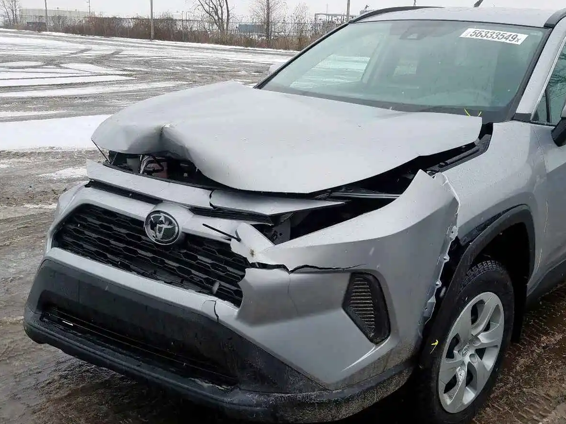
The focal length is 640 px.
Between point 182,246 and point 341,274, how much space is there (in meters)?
0.57

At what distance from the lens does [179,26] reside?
4706 centimetres

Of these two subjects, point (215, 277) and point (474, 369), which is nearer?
point (215, 277)

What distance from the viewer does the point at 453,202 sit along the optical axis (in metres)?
2.29

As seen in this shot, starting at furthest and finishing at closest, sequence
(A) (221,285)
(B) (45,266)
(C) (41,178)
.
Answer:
1. (C) (41,178)
2. (B) (45,266)
3. (A) (221,285)

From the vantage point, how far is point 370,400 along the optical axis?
2.16 meters

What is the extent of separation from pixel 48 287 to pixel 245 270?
0.88 meters

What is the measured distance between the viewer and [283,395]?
6.73ft

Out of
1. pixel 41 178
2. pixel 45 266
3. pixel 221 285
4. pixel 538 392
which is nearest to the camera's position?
pixel 221 285

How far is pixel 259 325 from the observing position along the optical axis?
200 centimetres

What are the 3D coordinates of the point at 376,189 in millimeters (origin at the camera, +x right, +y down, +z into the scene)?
(353, -84, 2387)

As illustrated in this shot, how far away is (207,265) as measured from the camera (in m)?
2.16

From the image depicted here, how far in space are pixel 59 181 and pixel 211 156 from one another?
14.8 ft

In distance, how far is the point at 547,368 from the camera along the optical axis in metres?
3.26

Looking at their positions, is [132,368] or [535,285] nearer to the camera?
[132,368]

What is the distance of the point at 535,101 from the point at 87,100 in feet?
33.0

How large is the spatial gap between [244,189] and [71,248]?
80 cm

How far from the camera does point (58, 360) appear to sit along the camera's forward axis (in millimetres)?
3200

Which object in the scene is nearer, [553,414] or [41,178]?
[553,414]

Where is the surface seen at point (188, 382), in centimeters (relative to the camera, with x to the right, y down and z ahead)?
(-32, 58, 215)

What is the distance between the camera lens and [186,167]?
8.68 ft

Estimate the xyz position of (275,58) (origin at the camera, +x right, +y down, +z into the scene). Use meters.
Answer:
(-0.31, -6.35, 26.40)

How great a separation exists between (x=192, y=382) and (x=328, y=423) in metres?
0.84
